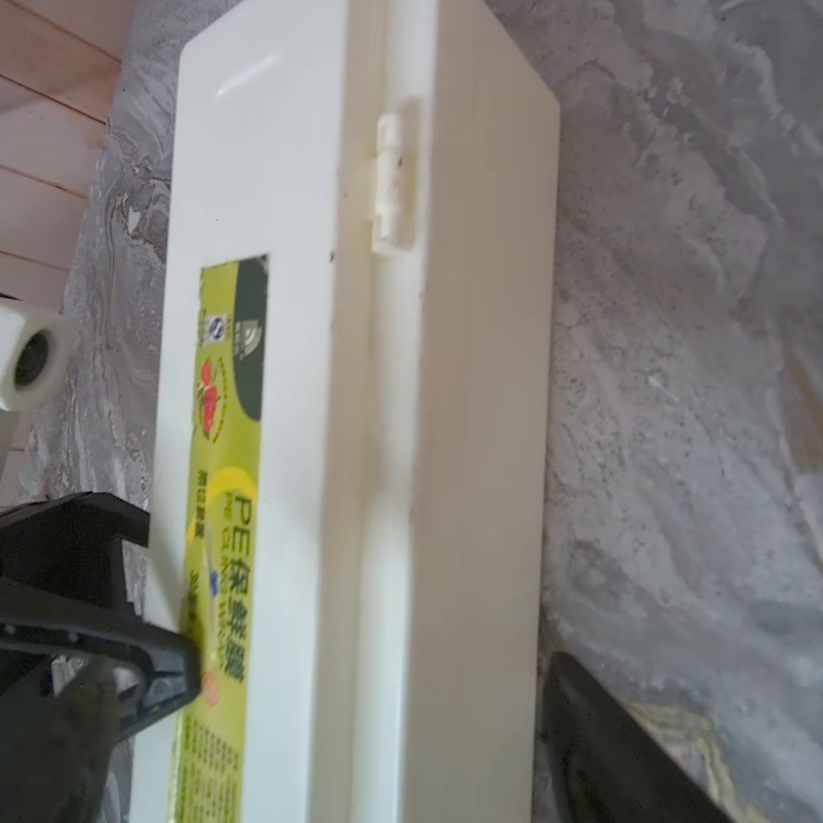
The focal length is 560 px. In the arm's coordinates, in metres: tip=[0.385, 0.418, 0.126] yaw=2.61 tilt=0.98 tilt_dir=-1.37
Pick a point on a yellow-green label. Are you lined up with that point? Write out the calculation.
Yellow-green label: at (229, 362)
Going straight down, the gripper lands at: (585, 605)
Error right in the image ≈ -0.050 m
Error up in the image ≈ 0.062 m
Image right, in the arm's axes = (cos(yaw), sin(yaw)) = (cos(2.61), sin(2.61)) = (-0.862, 0.507)
Image up, in the arm's axes = (-sin(yaw), cos(yaw)) = (-0.507, -0.862)
Move = error right * image right + error up * image up = -0.050 * (-0.862, 0.507) + 0.062 * (-0.507, -0.862) = (0.012, -0.079) m
Target = tip + move = (0.385, 0.418) + (0.012, -0.079) = (0.397, 0.339) m
Distance to move = sqrt(0.012^2 + (-0.079)^2) = 0.080 m
Lined up (within 0.02 m)? 0.080 >= 0.02, so no
